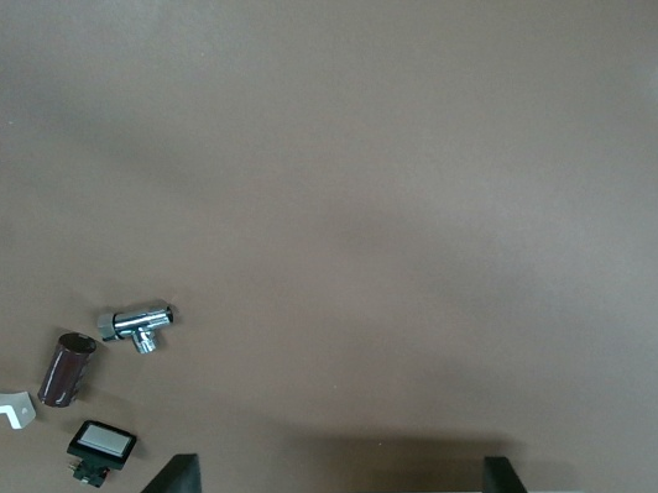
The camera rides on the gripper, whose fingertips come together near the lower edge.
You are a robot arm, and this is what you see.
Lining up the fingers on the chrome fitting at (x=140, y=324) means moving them 18.7 cm to the left and 2.2 cm up.
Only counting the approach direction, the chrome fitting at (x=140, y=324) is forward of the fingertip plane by 24.4 cm.
